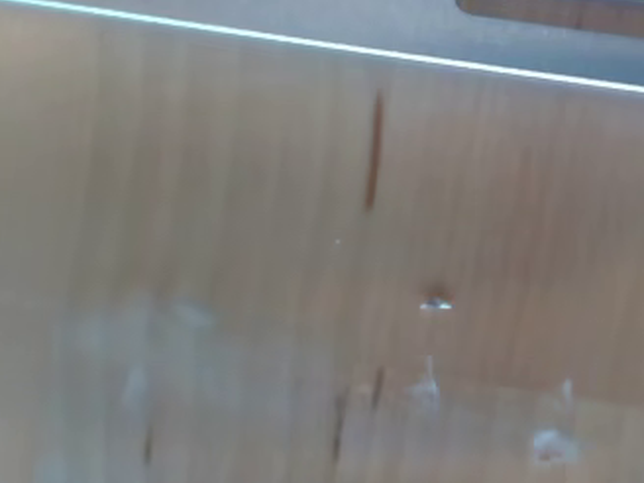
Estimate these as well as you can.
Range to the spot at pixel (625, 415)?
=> roughly 17.1 centimetres
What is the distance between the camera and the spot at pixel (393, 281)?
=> roughly 17.4 centimetres
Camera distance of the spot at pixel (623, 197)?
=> roughly 16.8 centimetres
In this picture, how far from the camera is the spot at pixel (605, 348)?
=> roughly 17.0 centimetres
